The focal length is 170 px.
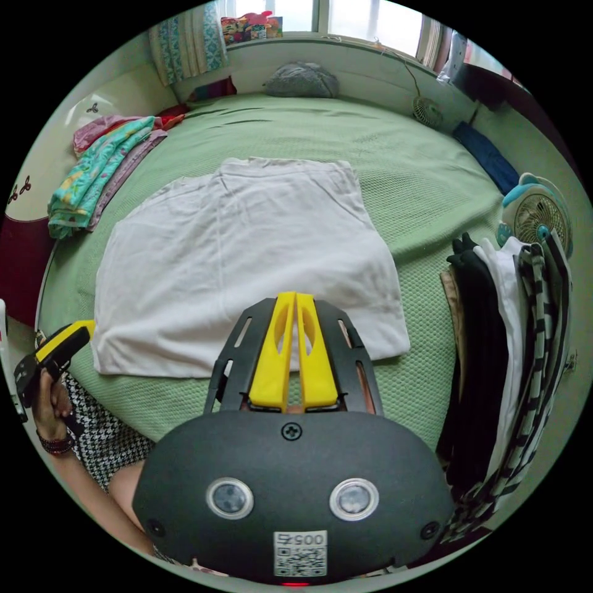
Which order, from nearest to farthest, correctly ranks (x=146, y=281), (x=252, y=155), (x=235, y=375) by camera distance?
(x=235, y=375)
(x=146, y=281)
(x=252, y=155)

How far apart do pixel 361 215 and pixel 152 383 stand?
36.9 cm

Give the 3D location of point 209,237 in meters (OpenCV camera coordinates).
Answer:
(-0.117, -0.084, 0.209)

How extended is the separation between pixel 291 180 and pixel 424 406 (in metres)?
0.37

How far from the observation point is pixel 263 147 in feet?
0.92

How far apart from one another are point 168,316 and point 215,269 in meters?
0.09

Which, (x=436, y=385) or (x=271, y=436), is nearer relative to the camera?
(x=271, y=436)

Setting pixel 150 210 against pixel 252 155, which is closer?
pixel 150 210

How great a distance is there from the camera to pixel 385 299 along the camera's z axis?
0.568 ft

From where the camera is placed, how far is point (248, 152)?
273 mm

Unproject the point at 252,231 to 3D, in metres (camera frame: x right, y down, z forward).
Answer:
(-0.056, -0.090, 0.213)

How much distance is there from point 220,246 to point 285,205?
0.353 feet

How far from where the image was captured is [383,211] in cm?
22.9

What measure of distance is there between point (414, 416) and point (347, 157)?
0.44m

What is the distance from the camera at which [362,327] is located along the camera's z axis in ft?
0.56

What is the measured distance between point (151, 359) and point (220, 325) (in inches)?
4.67

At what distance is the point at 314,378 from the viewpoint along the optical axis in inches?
2.59

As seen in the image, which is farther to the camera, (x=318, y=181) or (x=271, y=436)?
(x=318, y=181)

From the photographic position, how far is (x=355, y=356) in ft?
0.24

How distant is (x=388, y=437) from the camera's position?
4.0 cm

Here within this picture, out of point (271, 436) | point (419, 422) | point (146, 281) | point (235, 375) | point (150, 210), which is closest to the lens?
point (271, 436)

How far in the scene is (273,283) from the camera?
18.2 centimetres

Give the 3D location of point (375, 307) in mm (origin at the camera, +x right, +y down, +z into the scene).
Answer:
(84, 9, 170)
